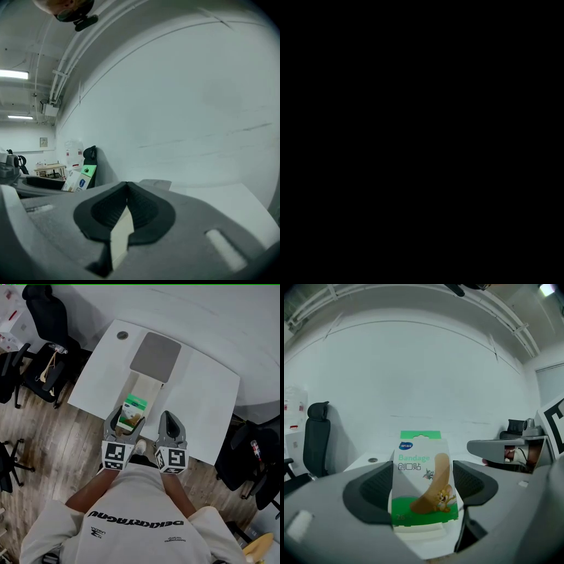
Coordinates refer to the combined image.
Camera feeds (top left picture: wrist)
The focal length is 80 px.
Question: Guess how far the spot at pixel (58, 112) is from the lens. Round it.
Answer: 108 in

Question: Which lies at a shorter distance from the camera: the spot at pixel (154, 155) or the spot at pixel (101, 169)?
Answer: The spot at pixel (154, 155)

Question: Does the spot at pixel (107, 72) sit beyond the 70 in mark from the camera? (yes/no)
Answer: No

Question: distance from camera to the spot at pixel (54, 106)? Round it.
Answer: 78 in

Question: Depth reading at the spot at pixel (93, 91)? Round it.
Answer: 42 in

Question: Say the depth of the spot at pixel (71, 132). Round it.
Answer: 61 in

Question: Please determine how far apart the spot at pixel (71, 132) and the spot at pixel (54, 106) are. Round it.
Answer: 76 in

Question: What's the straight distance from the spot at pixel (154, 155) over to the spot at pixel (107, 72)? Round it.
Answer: 49 in

